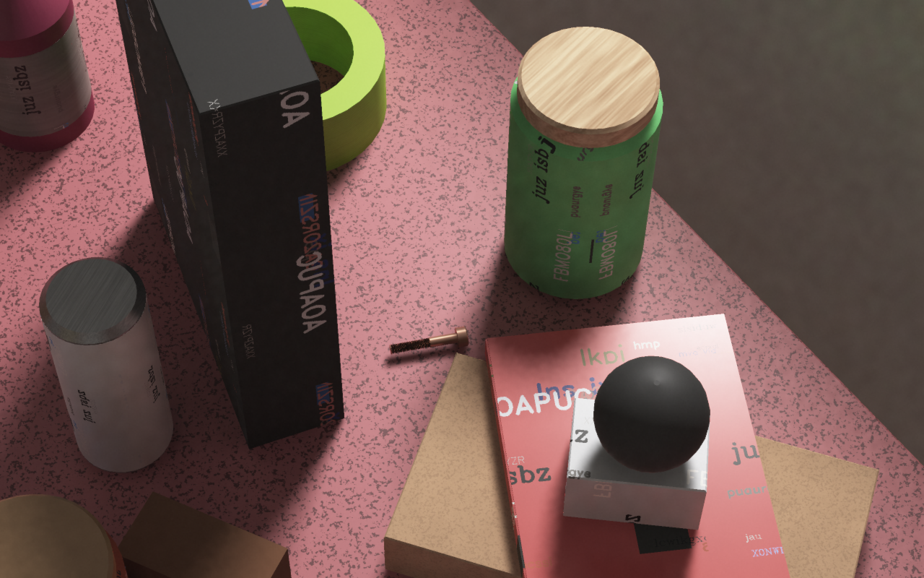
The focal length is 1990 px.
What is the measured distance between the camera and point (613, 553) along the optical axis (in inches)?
39.37

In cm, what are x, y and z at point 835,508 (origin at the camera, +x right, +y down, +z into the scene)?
(19.4, 11.4, 103.3)

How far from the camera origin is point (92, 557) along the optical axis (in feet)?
3.048

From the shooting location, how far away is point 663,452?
37.21 inches

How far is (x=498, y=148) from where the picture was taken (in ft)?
3.992

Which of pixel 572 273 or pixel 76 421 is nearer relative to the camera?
pixel 76 421

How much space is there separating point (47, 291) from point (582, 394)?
0.284 meters

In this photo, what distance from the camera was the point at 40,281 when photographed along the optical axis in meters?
1.156

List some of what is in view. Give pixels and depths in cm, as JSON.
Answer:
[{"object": "ball", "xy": [651, 414], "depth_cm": 93.9}, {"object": "can", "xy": [107, 363], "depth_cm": 99.1}]

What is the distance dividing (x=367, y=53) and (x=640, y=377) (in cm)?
34.0

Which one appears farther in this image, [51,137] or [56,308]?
[51,137]

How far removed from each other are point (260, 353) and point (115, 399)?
0.078 m

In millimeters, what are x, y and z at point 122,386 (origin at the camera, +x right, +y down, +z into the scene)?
(-173, 49, 1011)

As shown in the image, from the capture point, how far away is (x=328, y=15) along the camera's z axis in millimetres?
1214

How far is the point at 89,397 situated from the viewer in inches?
39.98

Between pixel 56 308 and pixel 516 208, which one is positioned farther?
pixel 516 208

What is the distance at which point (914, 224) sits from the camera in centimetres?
138.2

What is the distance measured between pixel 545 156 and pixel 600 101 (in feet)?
0.135
